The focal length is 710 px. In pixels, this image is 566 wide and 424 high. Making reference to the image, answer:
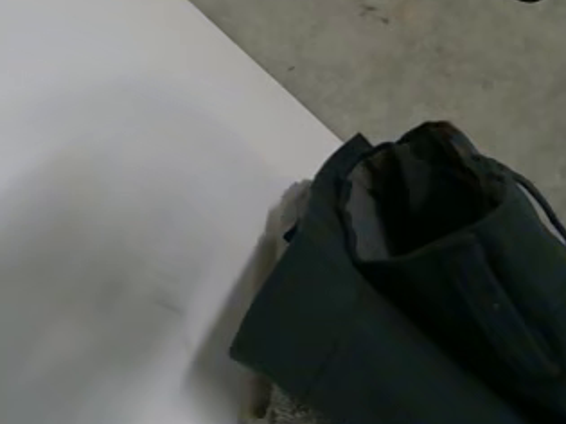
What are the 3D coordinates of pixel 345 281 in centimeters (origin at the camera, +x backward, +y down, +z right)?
(-25.1, 2.4, 2.1)

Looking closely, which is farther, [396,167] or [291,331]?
[396,167]

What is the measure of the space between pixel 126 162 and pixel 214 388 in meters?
0.13

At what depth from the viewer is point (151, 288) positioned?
12.58 inches

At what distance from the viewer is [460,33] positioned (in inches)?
24.71

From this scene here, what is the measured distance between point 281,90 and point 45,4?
0.28 meters

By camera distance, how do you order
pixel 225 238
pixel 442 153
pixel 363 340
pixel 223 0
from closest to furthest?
pixel 363 340
pixel 442 153
pixel 225 238
pixel 223 0

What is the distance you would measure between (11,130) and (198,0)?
14.50 inches

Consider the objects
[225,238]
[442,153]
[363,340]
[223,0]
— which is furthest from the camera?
[223,0]

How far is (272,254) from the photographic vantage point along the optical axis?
16.59 inches

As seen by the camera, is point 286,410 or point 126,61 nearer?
point 286,410

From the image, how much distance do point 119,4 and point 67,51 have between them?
0.12 m

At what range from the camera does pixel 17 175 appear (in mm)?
303

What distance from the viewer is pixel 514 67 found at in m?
0.63

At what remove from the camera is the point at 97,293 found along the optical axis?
0.29 meters

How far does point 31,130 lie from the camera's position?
331mm

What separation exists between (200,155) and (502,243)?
247 mm

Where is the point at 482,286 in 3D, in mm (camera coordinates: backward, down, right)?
(-237, 24, 64)

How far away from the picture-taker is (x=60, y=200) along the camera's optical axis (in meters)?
0.31

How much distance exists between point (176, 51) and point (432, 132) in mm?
251

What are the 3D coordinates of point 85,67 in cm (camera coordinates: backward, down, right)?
(-41.1, -8.6, -11.8)

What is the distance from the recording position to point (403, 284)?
0.822 ft

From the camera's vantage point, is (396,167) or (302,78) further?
(302,78)
